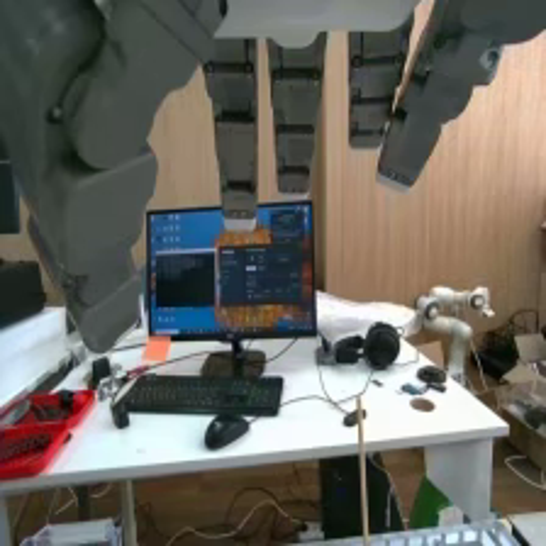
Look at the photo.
What depth does the camera see the spot at (235, 503) at? Roughly is fine.
=> Approximately 5ft.
Check which of the spot at (503, 71) and the spot at (320, 425) is farther from the camera.
=> The spot at (503, 71) sits farther back.
What's the z-distance of the spot at (303, 213) from the camera? Roughly is fine.
=> 3ft, roughly.
Does the spot at (476, 174) appear closer to the camera than the spot at (30, 298) in this picture?
=> No
Along the viewing direction, how far away is the spot at (388, 240)? Roughly is fine.
=> Around 9ft.
Kindly provide the distance between the spot at (303, 213) and the spot at (388, 240). Roughly is fine.
=> Straight line: 6ft.
